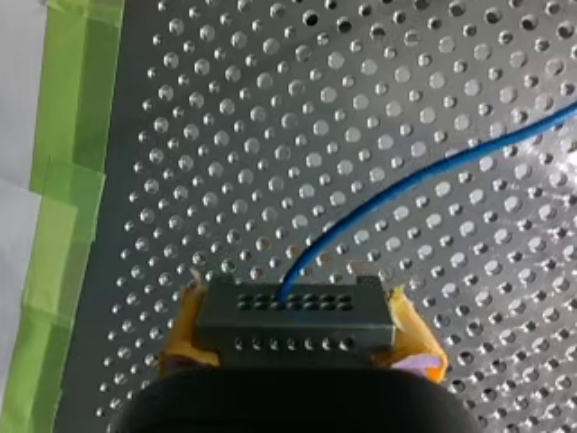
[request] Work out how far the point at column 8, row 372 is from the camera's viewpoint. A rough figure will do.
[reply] 39 cm or so.
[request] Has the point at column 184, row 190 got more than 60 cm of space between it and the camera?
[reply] No.
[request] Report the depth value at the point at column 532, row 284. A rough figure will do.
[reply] About 33 cm.
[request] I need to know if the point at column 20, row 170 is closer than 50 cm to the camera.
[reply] Yes.
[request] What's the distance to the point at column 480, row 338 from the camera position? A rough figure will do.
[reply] Estimated at 34 cm.
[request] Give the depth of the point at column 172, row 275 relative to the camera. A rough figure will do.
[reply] Estimated at 36 cm.
